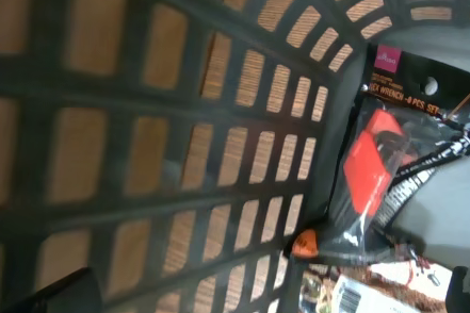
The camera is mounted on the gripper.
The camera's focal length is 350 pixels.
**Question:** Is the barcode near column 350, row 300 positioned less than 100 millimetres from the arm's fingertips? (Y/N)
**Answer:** N.

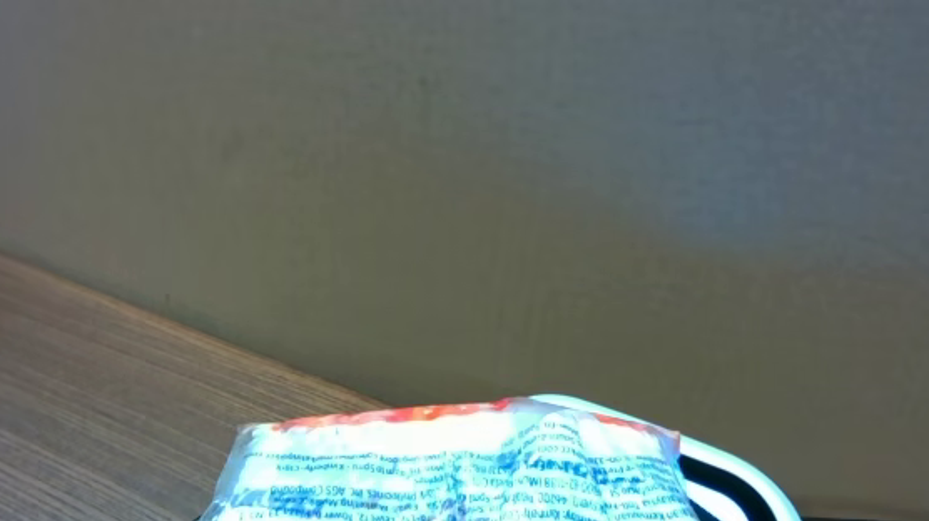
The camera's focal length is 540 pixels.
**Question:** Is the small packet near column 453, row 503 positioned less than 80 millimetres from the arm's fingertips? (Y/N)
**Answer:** Y.

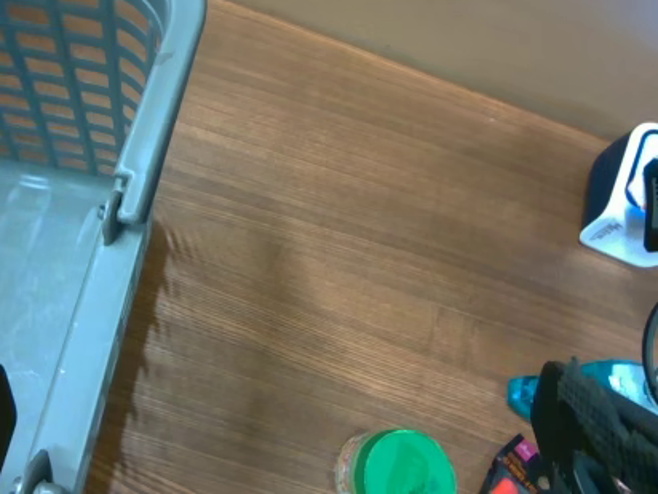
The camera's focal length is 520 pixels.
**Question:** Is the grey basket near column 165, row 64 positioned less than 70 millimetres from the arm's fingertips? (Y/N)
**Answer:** N.

